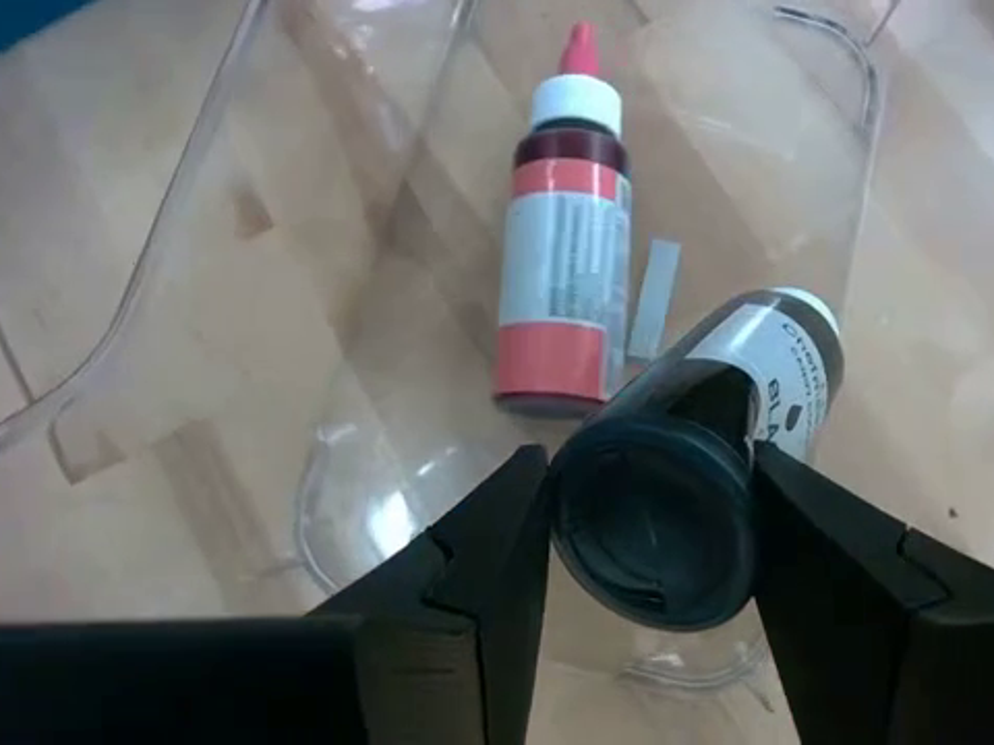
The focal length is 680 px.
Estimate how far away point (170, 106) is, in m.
0.221
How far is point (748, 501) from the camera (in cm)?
8.9
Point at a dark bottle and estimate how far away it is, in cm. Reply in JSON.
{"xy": [703, 487], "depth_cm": 8.9}
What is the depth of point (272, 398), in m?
0.202
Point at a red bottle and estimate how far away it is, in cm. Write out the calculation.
Location: (562, 272)
Edge pixels: (506, 216), (630, 224)
Span in the image = sqrt((630 - 506)**2 + (224 - 216)**2) = 124 px
Physical span ~ 3.4 cm
Depth = focal length * physical span / span in the image = 680 * 3.4 / 124 = 18.6 cm
